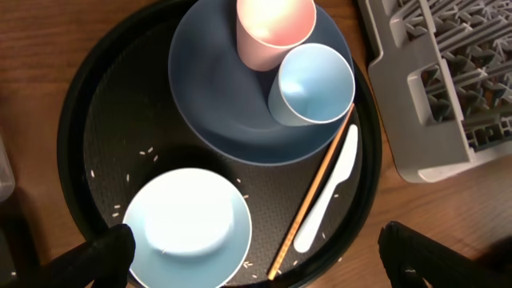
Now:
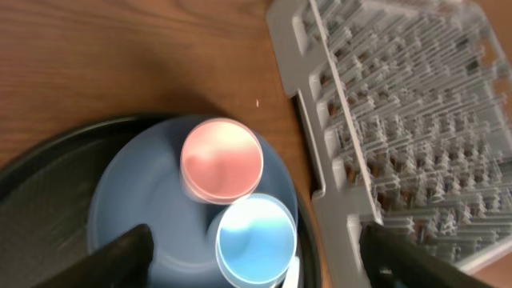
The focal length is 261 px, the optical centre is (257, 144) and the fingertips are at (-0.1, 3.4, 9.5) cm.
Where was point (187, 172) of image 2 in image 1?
[243, 23]
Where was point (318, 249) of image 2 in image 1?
[376, 112]
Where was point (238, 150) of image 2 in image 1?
[289, 9]
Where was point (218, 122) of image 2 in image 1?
out of view
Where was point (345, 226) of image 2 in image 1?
[405, 82]
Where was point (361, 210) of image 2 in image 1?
[423, 63]
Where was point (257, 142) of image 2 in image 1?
out of view
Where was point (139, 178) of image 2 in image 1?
[201, 53]
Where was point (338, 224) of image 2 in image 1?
[398, 82]
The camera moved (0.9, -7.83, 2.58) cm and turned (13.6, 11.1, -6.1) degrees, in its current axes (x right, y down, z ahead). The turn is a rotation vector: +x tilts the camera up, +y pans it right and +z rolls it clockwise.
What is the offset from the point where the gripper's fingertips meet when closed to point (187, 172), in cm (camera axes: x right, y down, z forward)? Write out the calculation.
In image 1: (243, 23)
Lens distortion: small
Corrected for the turn = (243, 23) rotated by (-13.6, -11.1, 6.1) degrees = (203, 87)
Disparity in y = 87 − 172 = -85 px
Pixels from centre = 87 − 144 = -57 px
Depth = (focal length × move down − pixels from centre × move ahead) ÷ disparity = (261 × (-7.83) − (-57) × 2.58) ÷ (-85) = (-2043.63 − (-147.06)) ÷ (-85) = -1896.57 ÷ (-85) = 22.3 cm
Right of the camera = (x − centre x) × depth ÷ focal length = (187 − 257) × 22.3 ÷ 261 = -6.0 cm
Down from the camera = (y − centre y) × depth ÷ focal length = (172 − 144) × 22.3 ÷ 261 = 2.4 cm
Offset = (right, down, depth) − fingertips = (-6.0, 2.4, 22.3) − (-0.1, 3.4, 9.5) = (-5.9, -1.0, 12.8) cm
Between the fingers? no
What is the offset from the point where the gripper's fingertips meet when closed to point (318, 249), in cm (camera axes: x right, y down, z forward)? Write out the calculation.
In image 1: (376, 112)
Lens distortion: small
Corrected for the turn = (376, 112) rotated by (-13.6, -11.1, 6.1) degrees = (319, 184)
Disparity in y = 184 − 249 = -65 px
Pixels from centre = 184 − 144 = 40 px
Depth = (focal length × move down − pixels from centre × move ahead) ÷ disparity = (261 × (-7.83) − 40 × 2.58) ÷ (-65) = (-2043.63 − 103.2) ÷ (-65) = -2146.83 ÷ (-65) = 33.0 cm
Right of the camera = (x − centre x) × depth ÷ focal length = (318 − 257) × 33.0 ÷ 261 = 7.7 cm
Down from the camera = (y − centre y) × depth ÷ focal length = (249 − 144) × 33.0 ÷ 261 = 13.3 cm
Offset = (right, down, depth) − fingertips = (7.7, 13.3, 33.0) − (-0.1, 3.4, 9.5) = (7.8, 9.9, 23.5) cm
Between the fingers? no
